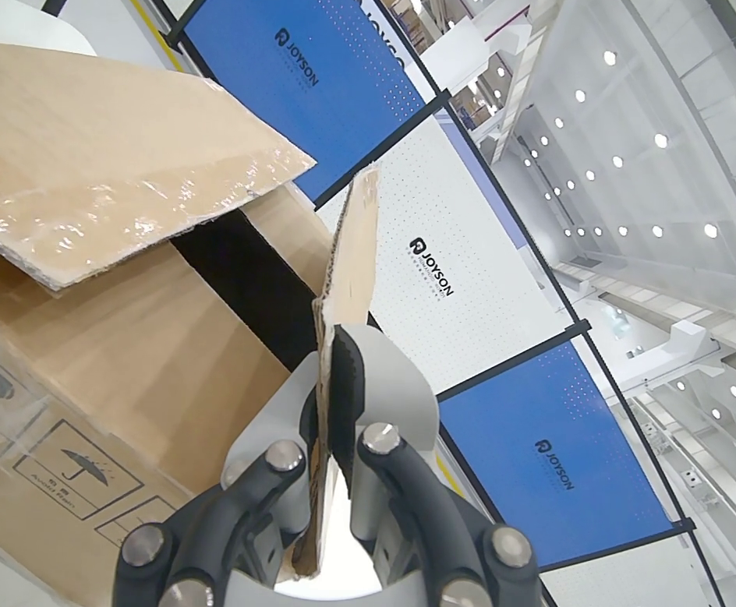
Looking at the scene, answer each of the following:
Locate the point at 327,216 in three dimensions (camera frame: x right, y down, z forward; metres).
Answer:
(-0.288, -0.544, 2.537)

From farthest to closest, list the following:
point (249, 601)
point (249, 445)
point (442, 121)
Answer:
point (442, 121), point (249, 445), point (249, 601)

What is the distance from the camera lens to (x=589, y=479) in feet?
7.902

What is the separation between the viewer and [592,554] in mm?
2475

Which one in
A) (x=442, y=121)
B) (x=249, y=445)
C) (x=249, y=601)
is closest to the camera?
(x=249, y=601)

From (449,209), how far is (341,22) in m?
1.251

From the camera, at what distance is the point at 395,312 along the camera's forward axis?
100.61 inches

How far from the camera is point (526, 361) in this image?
2.399m

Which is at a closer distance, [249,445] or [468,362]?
[249,445]

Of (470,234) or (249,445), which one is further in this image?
(470,234)

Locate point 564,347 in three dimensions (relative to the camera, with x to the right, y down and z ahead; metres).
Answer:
(1.173, 0.292, 2.330)

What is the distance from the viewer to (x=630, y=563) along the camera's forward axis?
2416mm

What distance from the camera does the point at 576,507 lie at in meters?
2.456

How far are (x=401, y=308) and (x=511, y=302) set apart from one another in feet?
2.254

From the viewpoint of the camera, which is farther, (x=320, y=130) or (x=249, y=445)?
(x=320, y=130)

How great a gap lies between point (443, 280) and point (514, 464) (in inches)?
52.22

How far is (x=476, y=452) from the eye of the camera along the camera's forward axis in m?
2.573

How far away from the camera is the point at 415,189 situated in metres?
2.380

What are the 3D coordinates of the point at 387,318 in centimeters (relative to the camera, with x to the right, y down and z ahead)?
(10.4, 13.7, 257.4)

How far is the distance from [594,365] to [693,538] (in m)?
1.322

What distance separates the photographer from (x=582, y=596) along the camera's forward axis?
8.318 ft

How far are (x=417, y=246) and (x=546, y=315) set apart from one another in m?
0.883

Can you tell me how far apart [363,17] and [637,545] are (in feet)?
12.057
